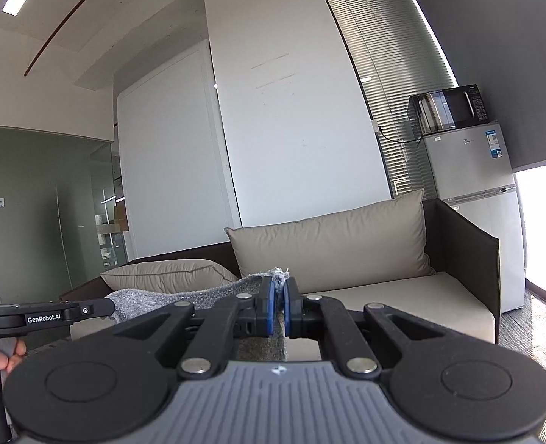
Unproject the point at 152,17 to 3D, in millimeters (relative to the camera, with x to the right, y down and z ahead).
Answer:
(-1276, -2117, 2150)

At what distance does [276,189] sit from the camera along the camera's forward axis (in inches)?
65.18

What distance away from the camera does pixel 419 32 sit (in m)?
1.636

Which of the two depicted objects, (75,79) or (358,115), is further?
(75,79)

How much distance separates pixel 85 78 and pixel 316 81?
3.160 metres

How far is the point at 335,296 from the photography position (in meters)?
1.077

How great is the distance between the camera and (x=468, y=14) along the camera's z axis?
91.0cm

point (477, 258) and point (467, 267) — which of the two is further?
point (467, 267)

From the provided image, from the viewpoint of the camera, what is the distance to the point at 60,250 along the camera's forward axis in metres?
2.486

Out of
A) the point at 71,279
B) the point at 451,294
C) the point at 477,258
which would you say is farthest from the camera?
the point at 71,279

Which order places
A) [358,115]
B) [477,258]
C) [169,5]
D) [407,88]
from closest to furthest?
[477,258] < [358,115] < [407,88] < [169,5]

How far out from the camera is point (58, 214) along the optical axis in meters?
2.544

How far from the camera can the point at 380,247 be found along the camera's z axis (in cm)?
113.2

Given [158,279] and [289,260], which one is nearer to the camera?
[289,260]

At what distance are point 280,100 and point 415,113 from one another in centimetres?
80.9

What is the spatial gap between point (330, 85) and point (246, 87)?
55.3 cm

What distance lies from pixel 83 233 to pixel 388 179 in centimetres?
327.2

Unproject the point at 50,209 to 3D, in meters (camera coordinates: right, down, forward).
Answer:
(-2.514, -0.122, 2.437)

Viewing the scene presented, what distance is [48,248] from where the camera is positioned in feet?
7.673

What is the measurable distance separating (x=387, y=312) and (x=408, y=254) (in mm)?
1158

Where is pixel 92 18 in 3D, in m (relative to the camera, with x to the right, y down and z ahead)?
(-2.093, -2.300, 2.061)

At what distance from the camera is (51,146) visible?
2.500 m

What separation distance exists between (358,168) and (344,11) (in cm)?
149.8
